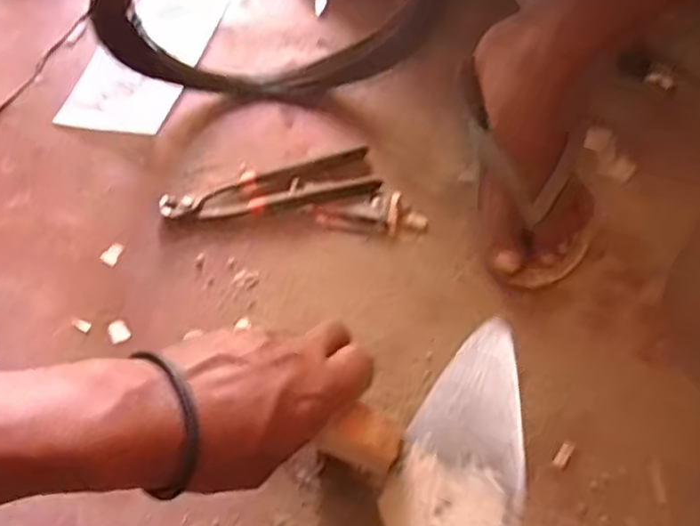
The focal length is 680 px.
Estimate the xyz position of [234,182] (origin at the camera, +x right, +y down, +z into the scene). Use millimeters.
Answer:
(-120, -84, 702)

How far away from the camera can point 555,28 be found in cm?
62.1

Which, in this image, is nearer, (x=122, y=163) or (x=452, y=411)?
(x=452, y=411)

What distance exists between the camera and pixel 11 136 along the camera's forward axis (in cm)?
70.7

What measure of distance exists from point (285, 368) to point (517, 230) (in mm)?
406

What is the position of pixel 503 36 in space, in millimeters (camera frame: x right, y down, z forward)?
(141, -210, 667)

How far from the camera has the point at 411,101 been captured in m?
0.810

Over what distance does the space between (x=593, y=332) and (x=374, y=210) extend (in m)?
0.239

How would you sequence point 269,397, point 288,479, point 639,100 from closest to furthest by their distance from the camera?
point 269,397 → point 288,479 → point 639,100

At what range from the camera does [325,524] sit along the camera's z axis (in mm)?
568

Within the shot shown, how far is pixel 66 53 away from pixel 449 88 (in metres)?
0.450

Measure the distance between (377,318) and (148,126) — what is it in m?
0.328

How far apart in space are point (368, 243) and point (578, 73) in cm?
24.3

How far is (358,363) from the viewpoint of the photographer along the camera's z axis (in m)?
0.346

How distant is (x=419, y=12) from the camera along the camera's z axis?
679 millimetres

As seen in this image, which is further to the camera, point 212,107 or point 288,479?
point 212,107

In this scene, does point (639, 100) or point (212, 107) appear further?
point (639, 100)

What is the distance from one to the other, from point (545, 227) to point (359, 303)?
0.192m

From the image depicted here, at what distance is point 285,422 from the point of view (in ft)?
1.021

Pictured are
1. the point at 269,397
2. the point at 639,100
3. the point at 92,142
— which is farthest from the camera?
the point at 639,100

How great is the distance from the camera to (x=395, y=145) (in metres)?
0.759

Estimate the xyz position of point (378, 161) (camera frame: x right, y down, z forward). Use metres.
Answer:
(0.029, -0.108, 0.742)

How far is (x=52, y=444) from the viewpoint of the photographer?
9.93 inches
